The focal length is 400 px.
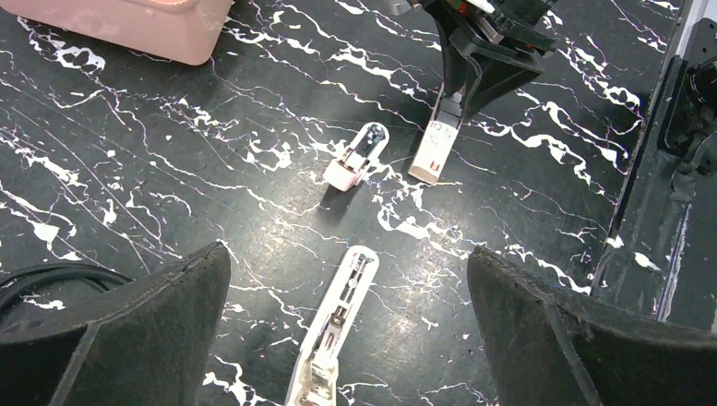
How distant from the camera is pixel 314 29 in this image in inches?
15.85

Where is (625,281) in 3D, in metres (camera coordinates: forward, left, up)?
(0.392, -0.262, -0.078)

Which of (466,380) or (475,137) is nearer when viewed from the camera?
(466,380)

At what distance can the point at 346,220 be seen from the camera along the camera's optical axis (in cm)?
35.9

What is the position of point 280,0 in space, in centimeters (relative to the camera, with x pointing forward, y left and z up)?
(40.4, 7.9, 20.7)

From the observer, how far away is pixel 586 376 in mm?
74

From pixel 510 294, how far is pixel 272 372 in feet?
0.859

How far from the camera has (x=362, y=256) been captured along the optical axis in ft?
1.125

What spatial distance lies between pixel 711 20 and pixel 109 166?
0.694 m

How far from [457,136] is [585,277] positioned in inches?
7.24

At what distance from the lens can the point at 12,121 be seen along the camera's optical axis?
0.332m

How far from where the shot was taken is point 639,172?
0.425 metres

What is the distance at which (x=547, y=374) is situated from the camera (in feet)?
0.289

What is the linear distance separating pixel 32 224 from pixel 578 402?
15.28 inches

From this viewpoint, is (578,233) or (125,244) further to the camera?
(578,233)

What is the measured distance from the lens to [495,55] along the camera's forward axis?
11.39 inches

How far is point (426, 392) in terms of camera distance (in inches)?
13.14

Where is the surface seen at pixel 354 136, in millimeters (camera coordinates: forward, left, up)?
(381, 4, 64)

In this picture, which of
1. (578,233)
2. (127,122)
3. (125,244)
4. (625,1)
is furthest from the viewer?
(625,1)

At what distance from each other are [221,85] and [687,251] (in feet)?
1.628

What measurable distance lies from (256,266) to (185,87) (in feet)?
0.586

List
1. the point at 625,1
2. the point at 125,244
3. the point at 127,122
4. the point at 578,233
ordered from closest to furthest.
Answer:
the point at 125,244 → the point at 127,122 → the point at 578,233 → the point at 625,1

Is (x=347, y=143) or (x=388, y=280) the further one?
(x=347, y=143)
